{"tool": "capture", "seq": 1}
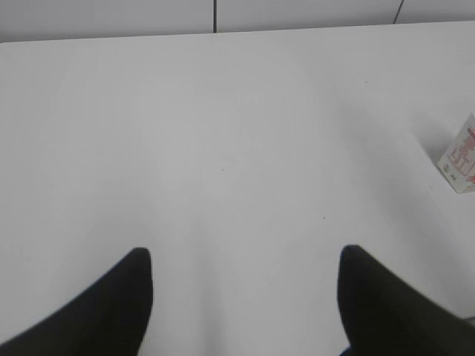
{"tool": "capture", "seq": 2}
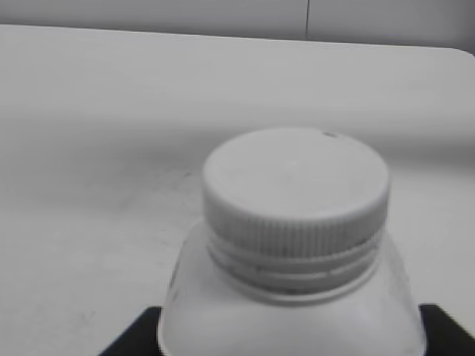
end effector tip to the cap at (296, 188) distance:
4.6 cm
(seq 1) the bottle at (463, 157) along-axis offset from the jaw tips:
32.2 cm
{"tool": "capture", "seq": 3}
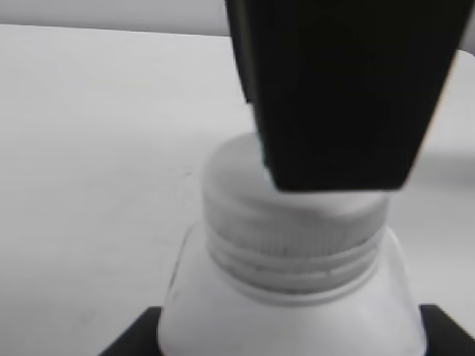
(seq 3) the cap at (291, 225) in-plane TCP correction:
0.1 cm to the left, 4.0 cm up
